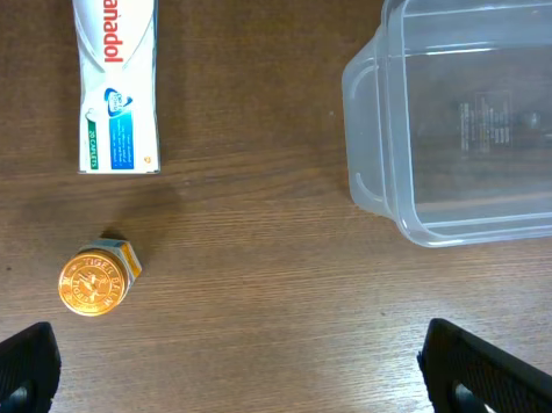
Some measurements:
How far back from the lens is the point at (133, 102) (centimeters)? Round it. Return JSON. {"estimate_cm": 23}
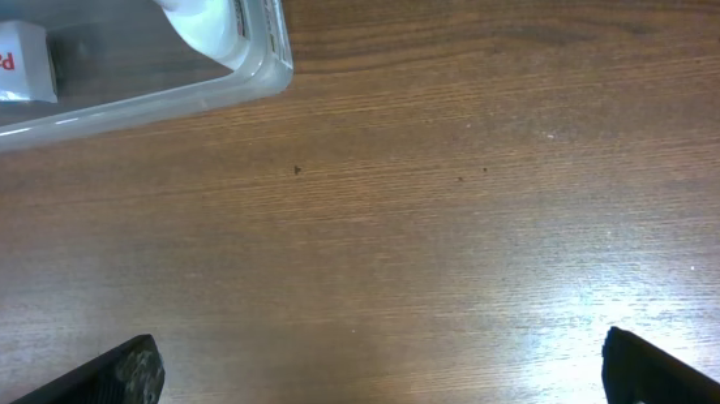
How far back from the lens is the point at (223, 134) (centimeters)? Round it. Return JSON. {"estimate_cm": 31}
